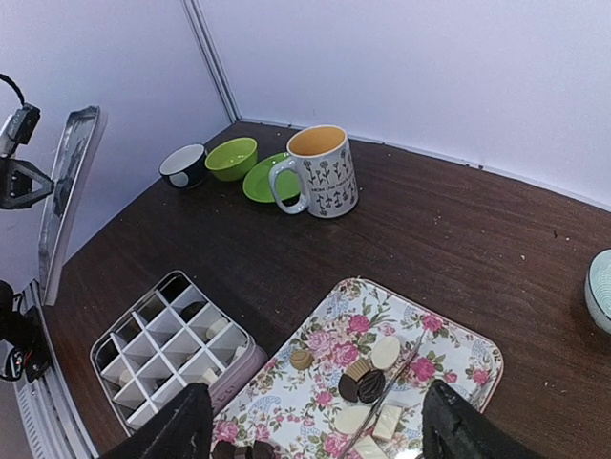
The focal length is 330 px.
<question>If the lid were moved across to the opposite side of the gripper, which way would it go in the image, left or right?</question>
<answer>right</answer>
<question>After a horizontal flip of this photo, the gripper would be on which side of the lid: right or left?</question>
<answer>left</answer>
